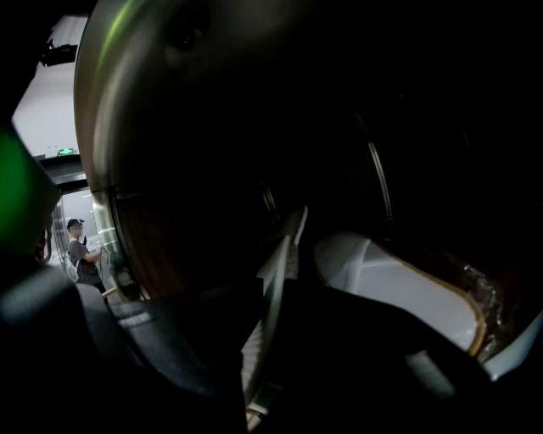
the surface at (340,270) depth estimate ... 5.5 inches
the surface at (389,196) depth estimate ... 11.4 inches
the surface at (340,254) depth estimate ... 6.4 inches
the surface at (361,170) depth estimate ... 12.5 inches
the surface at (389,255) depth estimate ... 4.8 inches
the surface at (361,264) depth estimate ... 4.9 inches
